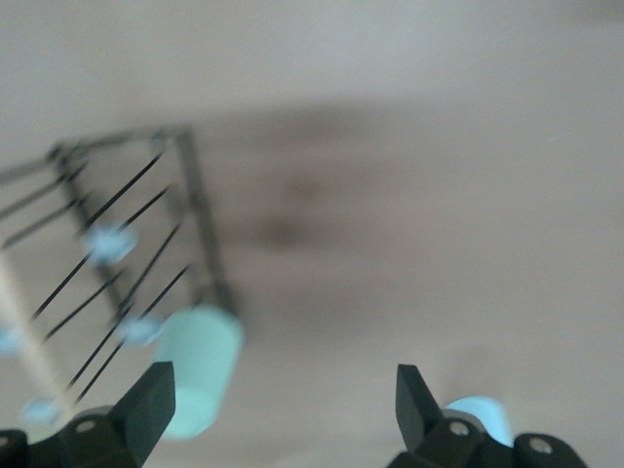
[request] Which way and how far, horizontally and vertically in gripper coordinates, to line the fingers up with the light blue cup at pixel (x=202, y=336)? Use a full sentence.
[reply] To line the gripper up with the light blue cup at pixel (x=202, y=336) in its own frame, it should move 0.090 m to the left and 0.053 m down.
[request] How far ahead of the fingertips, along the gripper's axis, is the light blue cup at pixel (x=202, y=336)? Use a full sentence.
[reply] The fingertips would come level with the light blue cup at pixel (x=202, y=336) after a forward move of 0.175 m.
